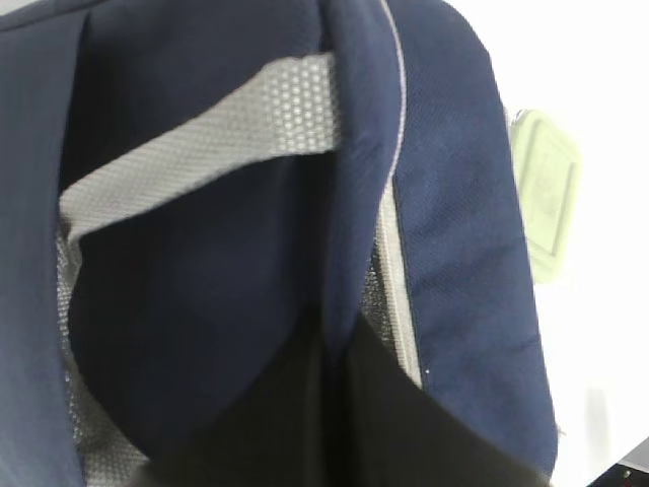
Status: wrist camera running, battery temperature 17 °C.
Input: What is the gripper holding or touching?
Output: A dark shape at the bottom, which may be the gripper, seems to be against the navy fabric, but it's too dark to tell if it is gripping it.
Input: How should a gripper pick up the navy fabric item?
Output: Pinch a fold of the fabric firmly and lift slowly, since it is soft and can shift or sag.
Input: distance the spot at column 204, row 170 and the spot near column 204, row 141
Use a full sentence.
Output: The real-world distance between the spot at column 204, row 170 and the spot near column 204, row 141 is approximately 0.006 m.
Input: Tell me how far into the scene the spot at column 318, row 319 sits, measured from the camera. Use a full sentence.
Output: Seen from the camera, the spot at column 318, row 319 lies at a depth of 0.109 m.
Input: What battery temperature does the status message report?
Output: The status message reports a battery temperature of 17 °C.
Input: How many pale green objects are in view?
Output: There is one pale green object, at the right side of the photo.
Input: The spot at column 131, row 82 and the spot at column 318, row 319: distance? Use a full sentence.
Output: The direct distance between the spot at column 131, row 82 and the spot at column 318, row 319 works out to 0.073 m.
